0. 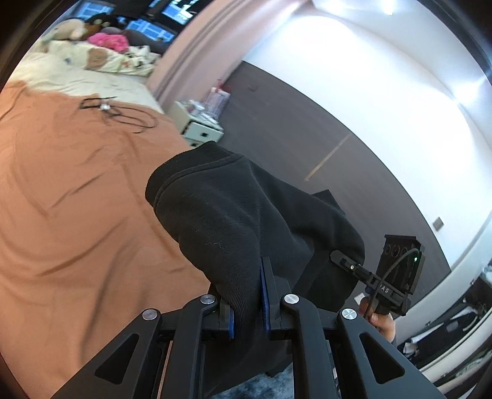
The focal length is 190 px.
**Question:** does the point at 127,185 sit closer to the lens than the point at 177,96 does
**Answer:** Yes.

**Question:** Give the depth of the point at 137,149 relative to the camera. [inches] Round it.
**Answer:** 20 in.

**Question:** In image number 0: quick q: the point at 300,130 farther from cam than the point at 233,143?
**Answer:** No.

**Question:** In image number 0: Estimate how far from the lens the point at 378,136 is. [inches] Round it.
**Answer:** 39 in.

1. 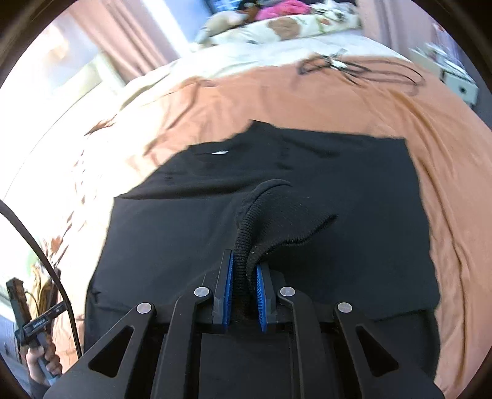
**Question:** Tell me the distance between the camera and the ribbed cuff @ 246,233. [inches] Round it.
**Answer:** 4 in.

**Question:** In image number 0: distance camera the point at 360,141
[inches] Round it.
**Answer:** 42 in.

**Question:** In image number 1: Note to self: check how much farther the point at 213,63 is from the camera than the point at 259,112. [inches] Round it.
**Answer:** 11 in.

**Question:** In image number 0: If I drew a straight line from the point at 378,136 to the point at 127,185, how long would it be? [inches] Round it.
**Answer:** 56 in.

